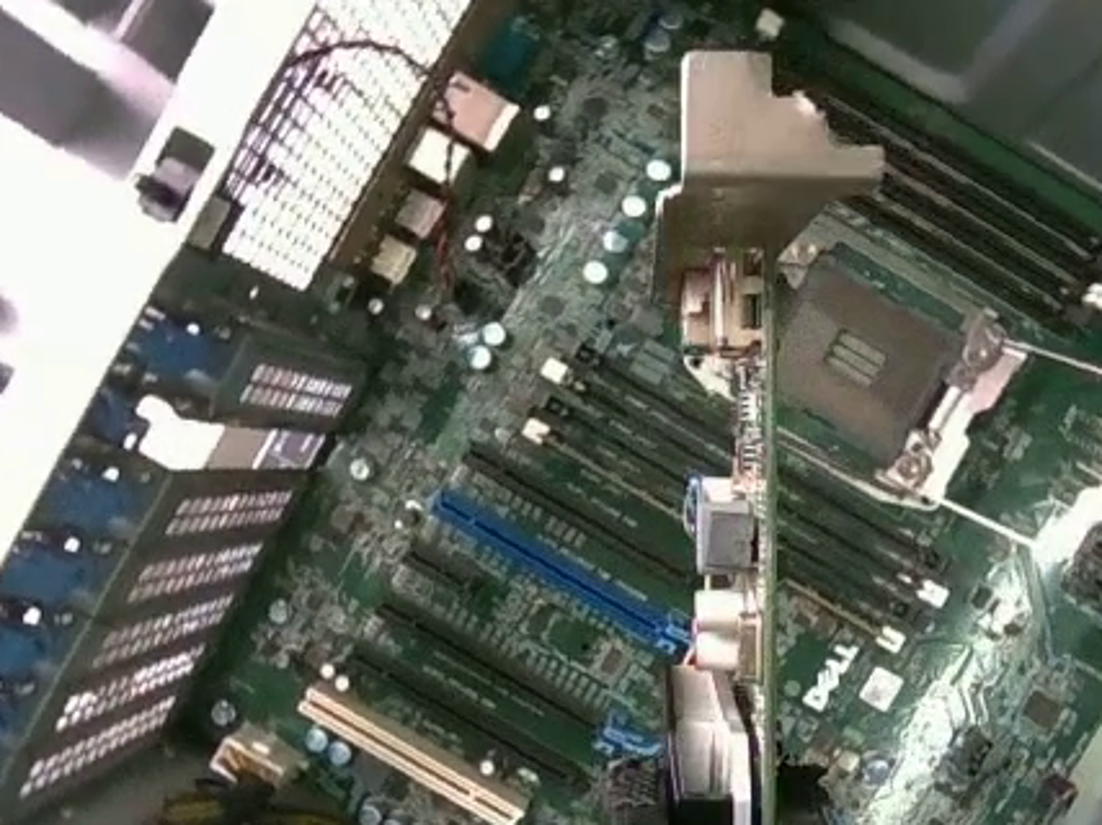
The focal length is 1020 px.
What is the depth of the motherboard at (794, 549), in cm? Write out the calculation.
Actual size ≈ 29.4 cm
Opposite edges: (370, 305), (1097, 724)
Apparent size = √((1097 − 370)² + (724 − 305)²) = 839 px
Distance = focal length × actual size ÷ apparent size = 1020 × 29.4 ÷ 839 = 35.7 cm
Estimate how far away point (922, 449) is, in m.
0.351
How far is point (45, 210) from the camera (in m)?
0.365
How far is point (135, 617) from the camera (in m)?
0.274
